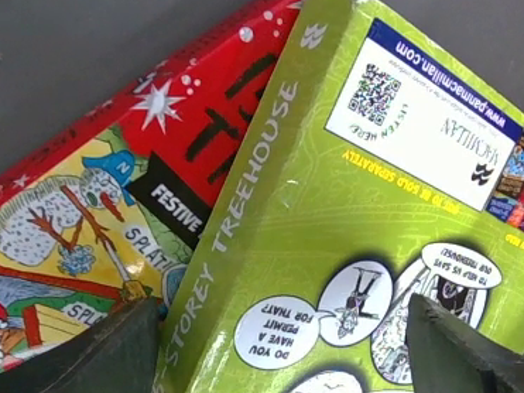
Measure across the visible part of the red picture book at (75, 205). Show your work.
True size: about 4.4 cm
Edge pixels: (38, 152), (139, 297)
Apparent size = sqrt((139 - 38)^2 + (297 - 152)^2) = 177 px
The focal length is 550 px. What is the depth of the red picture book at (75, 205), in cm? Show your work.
Depth = focal length * true size / apparent size = 550 * 4.4 / 177 = 13.7 cm
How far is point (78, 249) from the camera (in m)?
0.134
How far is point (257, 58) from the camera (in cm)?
14.1
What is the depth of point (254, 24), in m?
0.138
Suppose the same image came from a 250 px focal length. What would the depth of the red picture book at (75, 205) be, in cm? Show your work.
Depth = focal length * true size / apparent size = 250 * 4.4 / 177 = 6.2 cm
